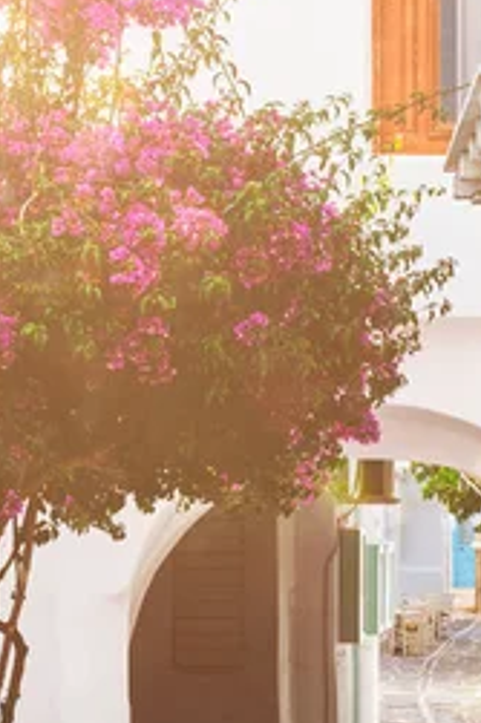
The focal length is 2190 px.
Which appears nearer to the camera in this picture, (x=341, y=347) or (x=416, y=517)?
(x=341, y=347)

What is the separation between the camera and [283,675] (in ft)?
63.7

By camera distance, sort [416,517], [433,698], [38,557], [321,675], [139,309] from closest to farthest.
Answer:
[139,309] → [38,557] → [321,675] → [433,698] → [416,517]

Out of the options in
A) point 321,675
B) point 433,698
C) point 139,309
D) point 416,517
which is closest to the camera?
point 139,309

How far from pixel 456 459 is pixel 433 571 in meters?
41.9

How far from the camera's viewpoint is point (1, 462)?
29.2 ft

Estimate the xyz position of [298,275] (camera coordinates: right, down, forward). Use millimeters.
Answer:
(229, -342, 8708)

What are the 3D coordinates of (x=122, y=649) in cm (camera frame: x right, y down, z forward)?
(-73, 179, 1361)

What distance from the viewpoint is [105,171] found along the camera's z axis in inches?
338

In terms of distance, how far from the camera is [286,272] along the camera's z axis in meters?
8.66

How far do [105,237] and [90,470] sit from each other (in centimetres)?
121

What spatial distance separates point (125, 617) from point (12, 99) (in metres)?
5.08

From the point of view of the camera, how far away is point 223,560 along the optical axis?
19.4 meters

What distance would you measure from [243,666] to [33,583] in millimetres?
6019

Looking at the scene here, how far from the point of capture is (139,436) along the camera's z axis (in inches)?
355

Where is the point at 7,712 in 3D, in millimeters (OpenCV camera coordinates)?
(-1021, 1538, 9589)

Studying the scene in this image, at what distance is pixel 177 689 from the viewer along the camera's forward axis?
1945 centimetres

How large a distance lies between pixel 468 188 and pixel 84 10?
71.9 inches

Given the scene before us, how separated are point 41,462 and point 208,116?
1544 millimetres

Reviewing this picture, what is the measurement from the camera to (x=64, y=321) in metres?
8.34

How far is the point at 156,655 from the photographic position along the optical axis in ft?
64.0

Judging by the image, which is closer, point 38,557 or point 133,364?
point 133,364

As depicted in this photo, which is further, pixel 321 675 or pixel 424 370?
pixel 321 675
